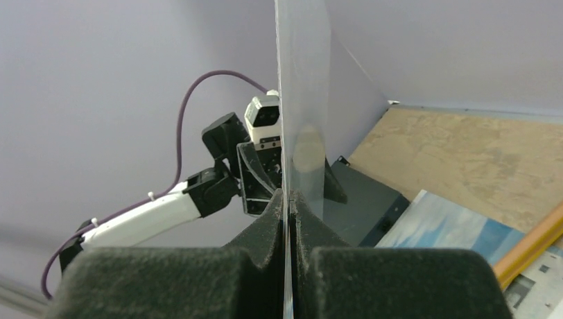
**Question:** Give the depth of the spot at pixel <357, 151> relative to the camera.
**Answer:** 88.7cm

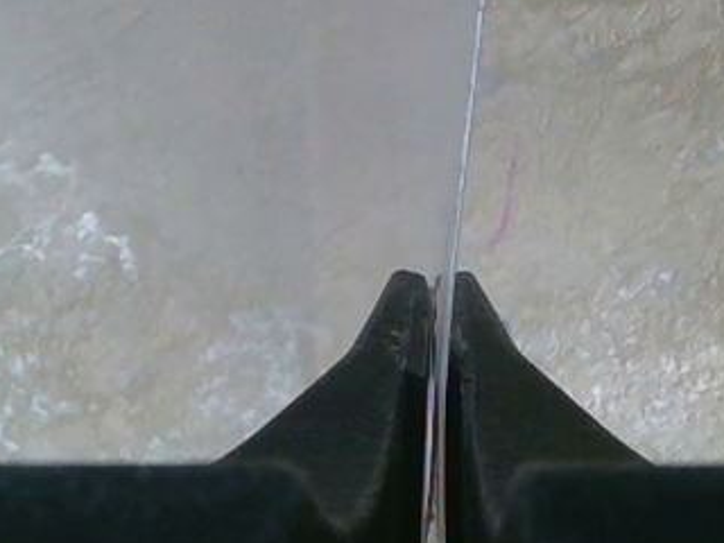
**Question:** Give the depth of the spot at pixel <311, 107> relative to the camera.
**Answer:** 25.0cm

